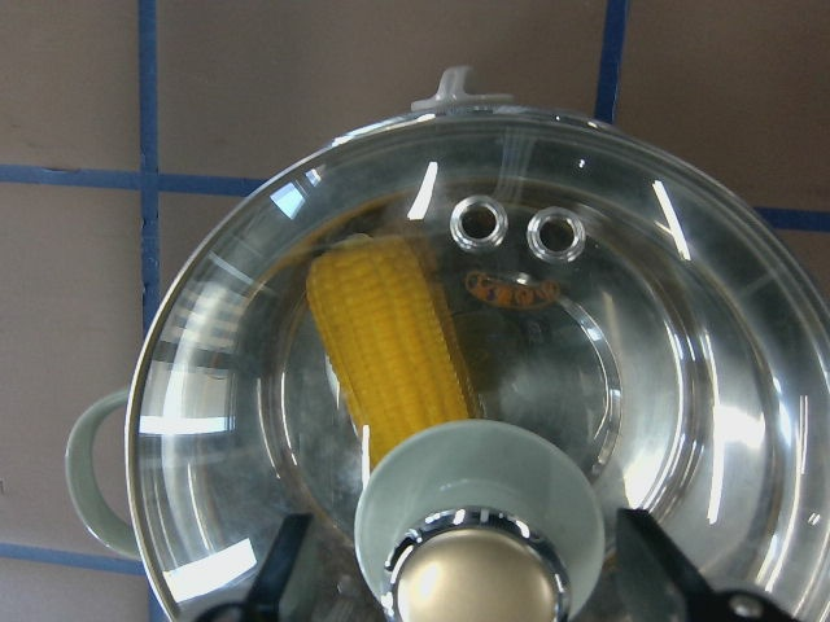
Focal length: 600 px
What is the distance that the fingertips are from the pot near x=627, y=318, in cm? Number only. Answer: 13.8
